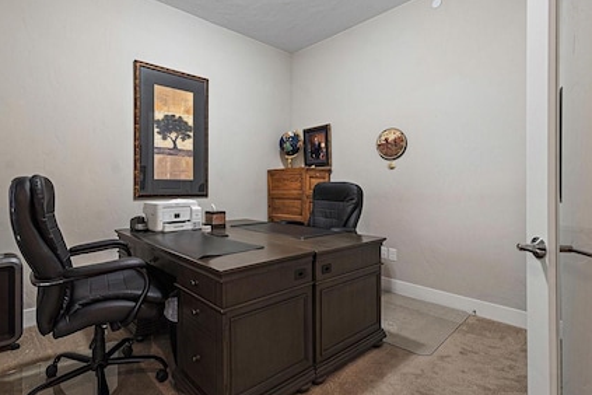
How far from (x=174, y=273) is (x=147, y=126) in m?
1.84

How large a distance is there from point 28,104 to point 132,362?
214 centimetres

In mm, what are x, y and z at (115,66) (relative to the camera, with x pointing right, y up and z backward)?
(-1690, 1212, -2649)

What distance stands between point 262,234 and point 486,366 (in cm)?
168

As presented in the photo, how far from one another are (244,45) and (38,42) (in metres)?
2.13

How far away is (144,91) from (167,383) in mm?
2489

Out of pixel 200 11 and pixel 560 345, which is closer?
pixel 560 345

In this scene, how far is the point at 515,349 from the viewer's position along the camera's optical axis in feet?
7.63

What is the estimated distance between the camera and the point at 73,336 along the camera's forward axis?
2.20 metres

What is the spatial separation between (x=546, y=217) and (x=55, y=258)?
189 cm

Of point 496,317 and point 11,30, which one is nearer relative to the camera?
point 11,30

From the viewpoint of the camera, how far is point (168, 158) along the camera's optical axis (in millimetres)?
3041

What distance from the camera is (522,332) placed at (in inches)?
101

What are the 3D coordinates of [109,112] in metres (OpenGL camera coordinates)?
(-1.73, 0.78, -2.64)

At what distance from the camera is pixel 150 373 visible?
182 cm

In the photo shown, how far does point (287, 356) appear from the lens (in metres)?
1.66

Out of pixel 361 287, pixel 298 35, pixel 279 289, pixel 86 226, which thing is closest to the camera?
pixel 279 289

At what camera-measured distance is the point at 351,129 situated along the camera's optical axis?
145 inches

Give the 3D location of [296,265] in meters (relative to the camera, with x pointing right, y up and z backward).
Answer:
(-0.02, -0.37, -1.68)

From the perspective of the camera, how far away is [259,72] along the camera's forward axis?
391 cm

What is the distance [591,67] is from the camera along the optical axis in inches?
39.2

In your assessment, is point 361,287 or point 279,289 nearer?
point 279,289

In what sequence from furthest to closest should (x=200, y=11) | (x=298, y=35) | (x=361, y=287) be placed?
(x=298, y=35) > (x=200, y=11) > (x=361, y=287)
